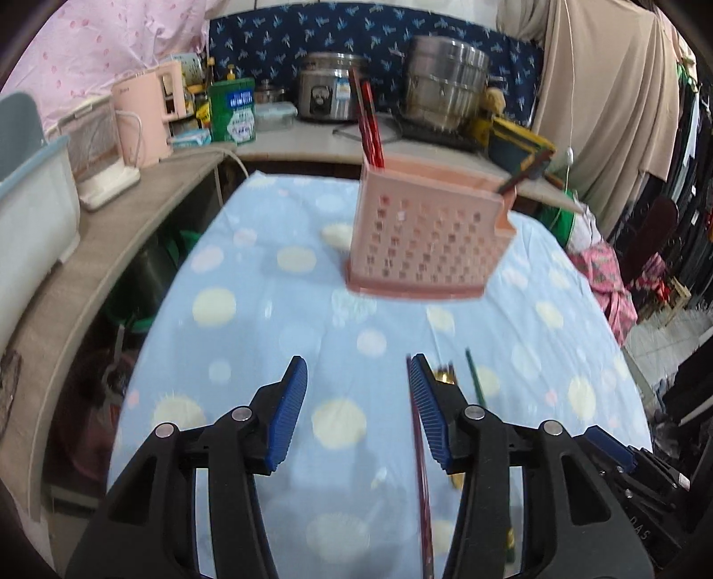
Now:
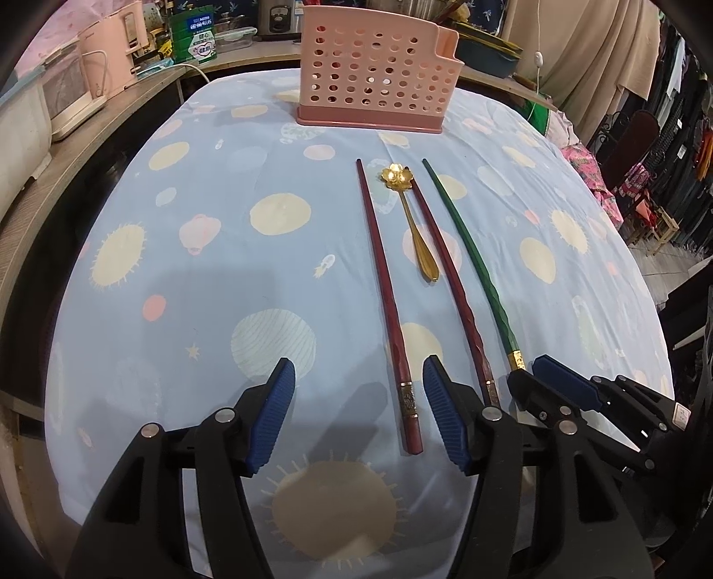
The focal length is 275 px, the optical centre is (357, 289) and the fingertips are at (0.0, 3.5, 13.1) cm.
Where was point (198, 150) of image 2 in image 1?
[246, 312]
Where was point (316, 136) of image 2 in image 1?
[367, 316]
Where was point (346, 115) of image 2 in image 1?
[397, 287]
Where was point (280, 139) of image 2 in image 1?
[332, 318]
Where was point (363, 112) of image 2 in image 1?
[414, 286]
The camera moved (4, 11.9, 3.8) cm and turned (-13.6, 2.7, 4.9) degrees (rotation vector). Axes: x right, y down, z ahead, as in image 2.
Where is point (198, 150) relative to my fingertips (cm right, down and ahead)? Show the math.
Match in image 1: (246, 312)
Lens distortion: too large to triangulate
Depth by eye ≈ 23.0 cm
Right of the camera ≈ -16.9 cm
Down from the camera ≈ -14.8 cm
From the fingertips = (right, down, depth) − fingertips = (-16.9, -14.8, 23.0) − (0.0, 3.5, 13.1) = (-16.9, -18.3, 9.9) cm
Between the fingers? no
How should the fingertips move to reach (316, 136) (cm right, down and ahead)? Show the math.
Match in image 1: (367, 316)
Lens distortion: too large to triangulate
Depth by eye ≈ 25.6 cm
Right of the camera ≈ -4.3 cm
Down from the camera ≈ -16.1 cm
From the fingertips = (right, down, depth) − fingertips = (-4.3, -16.1, 25.6) − (0.0, 3.5, 13.1) = (-4.3, -19.6, 12.5) cm
Between the fingers? no
